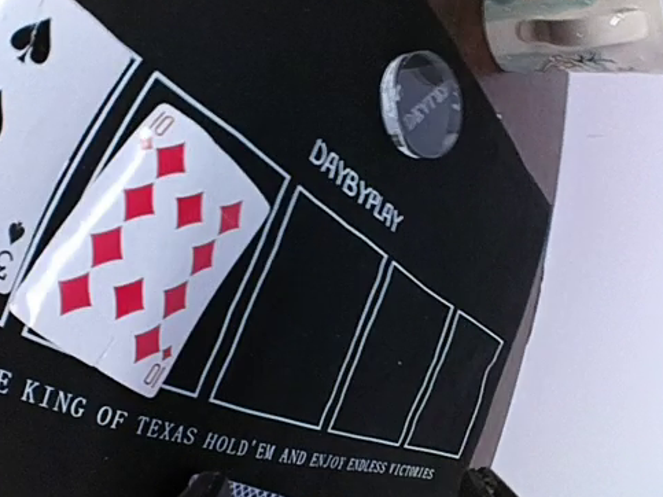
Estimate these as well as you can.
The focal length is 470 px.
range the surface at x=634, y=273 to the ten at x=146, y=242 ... 44.5 cm
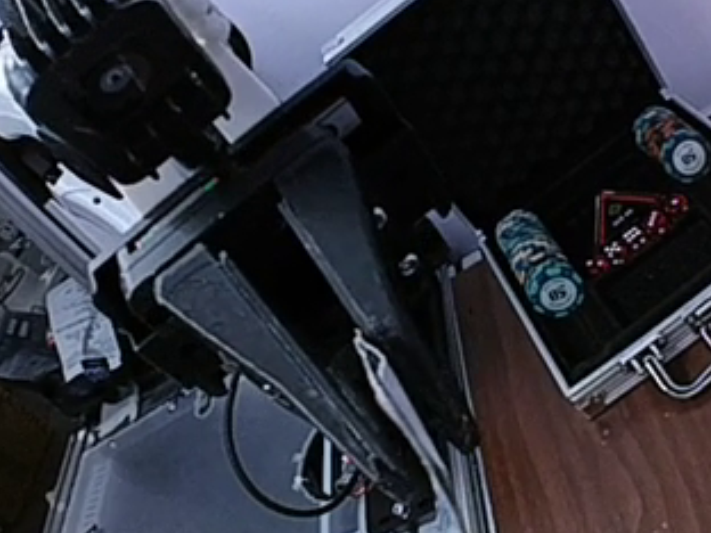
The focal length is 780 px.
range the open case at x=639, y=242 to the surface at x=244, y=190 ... 40.6 cm
